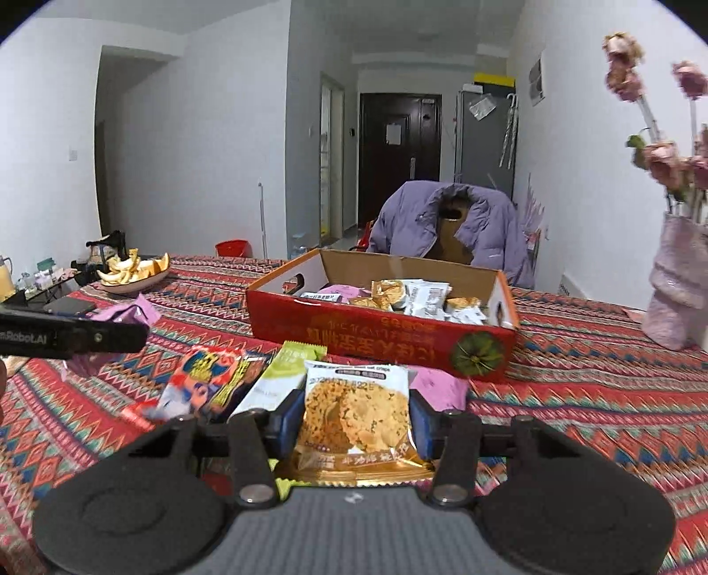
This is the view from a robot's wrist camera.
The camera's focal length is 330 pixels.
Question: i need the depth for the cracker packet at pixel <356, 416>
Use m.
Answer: 0.121m.

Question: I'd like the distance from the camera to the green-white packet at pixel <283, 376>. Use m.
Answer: 0.325m.

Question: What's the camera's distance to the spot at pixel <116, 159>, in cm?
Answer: 296.9cm.

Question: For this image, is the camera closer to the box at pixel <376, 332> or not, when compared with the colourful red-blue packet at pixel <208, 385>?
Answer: No.

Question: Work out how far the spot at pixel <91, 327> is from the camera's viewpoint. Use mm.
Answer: 130mm.

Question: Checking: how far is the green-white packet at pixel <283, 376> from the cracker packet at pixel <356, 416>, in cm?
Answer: 21.7cm.

